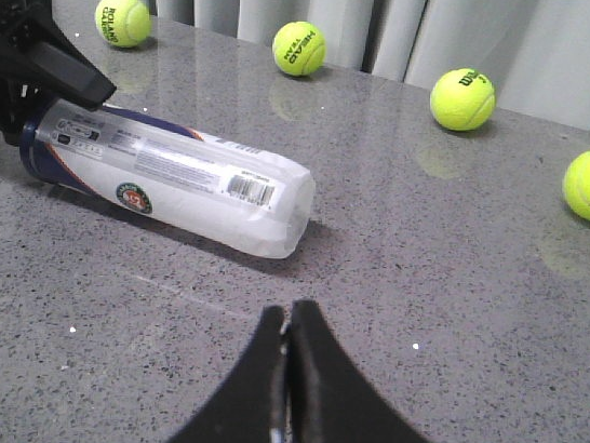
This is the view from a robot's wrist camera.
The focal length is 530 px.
**Question:** The point at (373,174) or the point at (226,411), which one's closer?
**Answer:** The point at (226,411)

**Question:** What's the depth to the point at (289,116)?
**Answer:** Around 586 millimeters

**Question:** Not the pixel distance, the real one: how far is the point at (226,411) from the point at (296,439)?
**Answer:** Around 23 millimeters

**Question:** By how much does the camera's distance to the point at (80,104) exceed its distance to the point at (203,425)?
**Answer:** Around 293 millimeters

**Question:** What depth does the camera see the point at (373,112) at?
**Answer:** Around 618 millimeters

**Question:** Please estimate how far the point at (80,104) lies from the point at (373,112).
**Answer:** Around 352 millimeters

